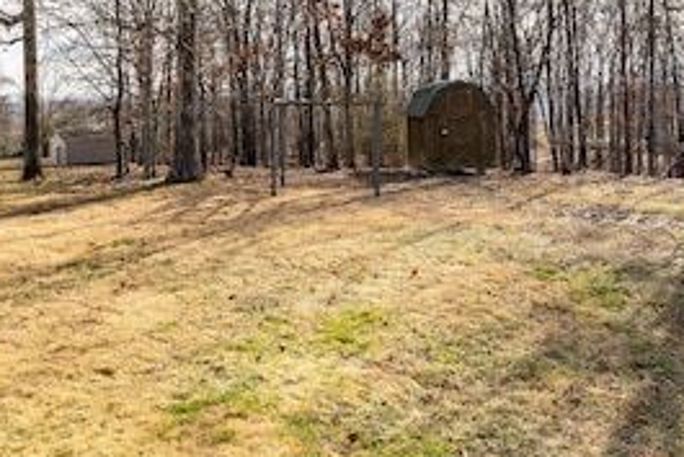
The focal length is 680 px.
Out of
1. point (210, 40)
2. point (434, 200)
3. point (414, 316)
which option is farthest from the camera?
point (210, 40)

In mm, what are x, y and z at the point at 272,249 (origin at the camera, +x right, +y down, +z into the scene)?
(-790, 190, 8580)

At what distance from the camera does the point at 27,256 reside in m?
8.25

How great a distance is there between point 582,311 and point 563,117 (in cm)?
2212

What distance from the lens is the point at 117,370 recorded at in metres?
5.10

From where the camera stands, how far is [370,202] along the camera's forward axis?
494 inches

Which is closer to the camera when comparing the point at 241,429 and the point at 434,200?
the point at 241,429

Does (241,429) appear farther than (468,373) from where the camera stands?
No

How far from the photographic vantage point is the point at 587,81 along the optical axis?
91.9ft

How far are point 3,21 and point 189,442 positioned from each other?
15615mm

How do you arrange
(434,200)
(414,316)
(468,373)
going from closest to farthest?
(468,373) < (414,316) < (434,200)

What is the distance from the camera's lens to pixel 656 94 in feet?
91.9

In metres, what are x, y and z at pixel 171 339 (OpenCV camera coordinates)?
(-1.27, 0.80, 5.66)

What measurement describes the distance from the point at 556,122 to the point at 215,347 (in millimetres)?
24973

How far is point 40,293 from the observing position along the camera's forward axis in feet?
22.3

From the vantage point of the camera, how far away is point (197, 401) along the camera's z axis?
15.2 feet

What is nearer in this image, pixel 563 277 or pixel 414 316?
pixel 414 316

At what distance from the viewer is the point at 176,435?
4.23 metres

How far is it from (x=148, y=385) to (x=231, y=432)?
35.6 inches

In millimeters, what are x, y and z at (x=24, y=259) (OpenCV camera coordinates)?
(-3425, 259, 8120)

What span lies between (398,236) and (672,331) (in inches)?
162

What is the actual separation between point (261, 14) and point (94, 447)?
21539 millimetres

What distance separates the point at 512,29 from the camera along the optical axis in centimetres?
2240
